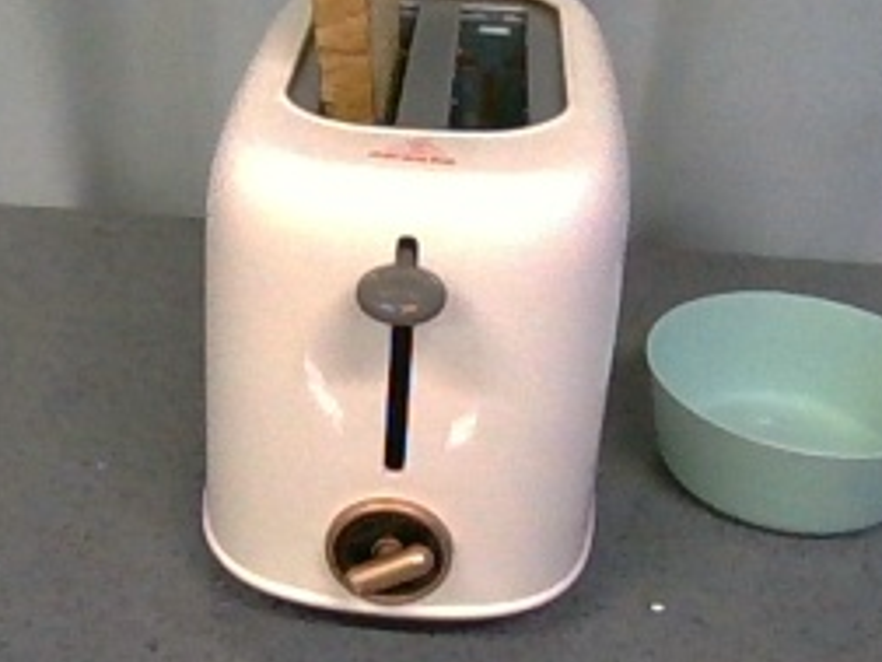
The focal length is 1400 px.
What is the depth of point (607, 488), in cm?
53.9
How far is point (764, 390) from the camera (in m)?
0.589
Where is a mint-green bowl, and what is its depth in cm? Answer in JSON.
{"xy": [803, 411], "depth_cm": 58.3}
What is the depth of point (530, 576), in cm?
44.1
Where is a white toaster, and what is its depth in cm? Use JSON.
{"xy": [414, 271], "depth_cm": 37.2}
